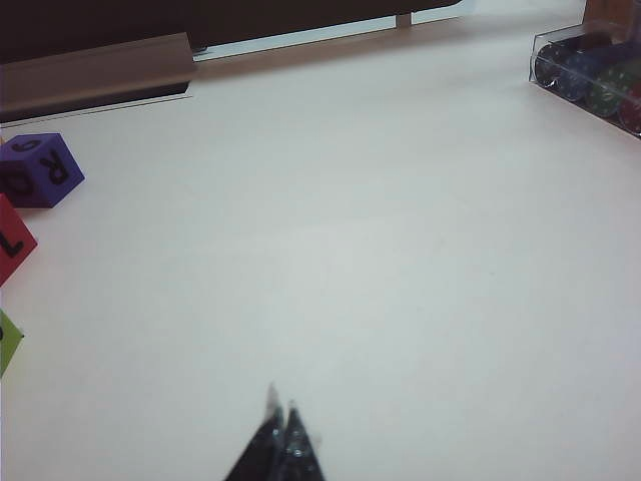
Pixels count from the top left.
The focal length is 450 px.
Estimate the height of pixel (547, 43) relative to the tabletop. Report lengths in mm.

~40 millimeters

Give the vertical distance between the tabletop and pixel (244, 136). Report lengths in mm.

~0 millimeters

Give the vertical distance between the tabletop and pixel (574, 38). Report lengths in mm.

~42 millimeters

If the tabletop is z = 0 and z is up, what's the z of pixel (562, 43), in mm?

~41 millimeters

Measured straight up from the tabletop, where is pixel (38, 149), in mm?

~48 millimeters

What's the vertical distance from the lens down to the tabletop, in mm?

~200 millimeters

